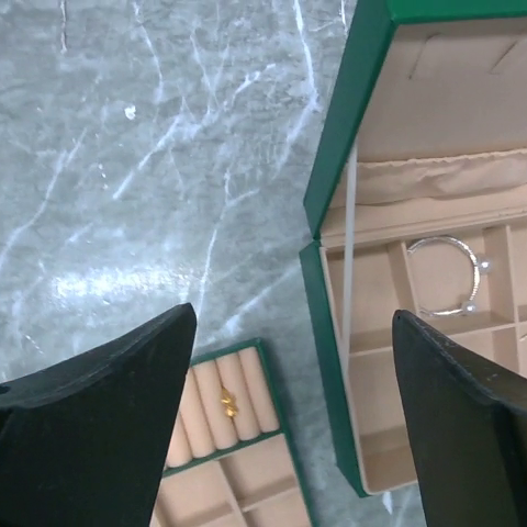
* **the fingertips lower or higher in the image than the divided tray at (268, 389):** higher
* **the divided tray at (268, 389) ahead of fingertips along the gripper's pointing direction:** 4.7 cm
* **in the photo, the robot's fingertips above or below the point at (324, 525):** above
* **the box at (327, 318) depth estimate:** 28.7 cm
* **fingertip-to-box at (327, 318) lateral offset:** right by 1.7 cm
